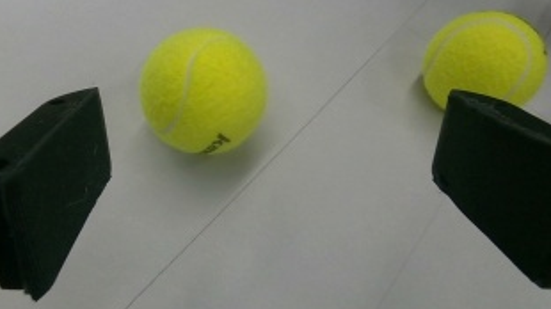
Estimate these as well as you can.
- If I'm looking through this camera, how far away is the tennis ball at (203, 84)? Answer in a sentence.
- Relative to the camera, the tennis ball at (203, 84) sits at a depth of 17.5 cm.
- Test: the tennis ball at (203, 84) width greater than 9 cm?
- No
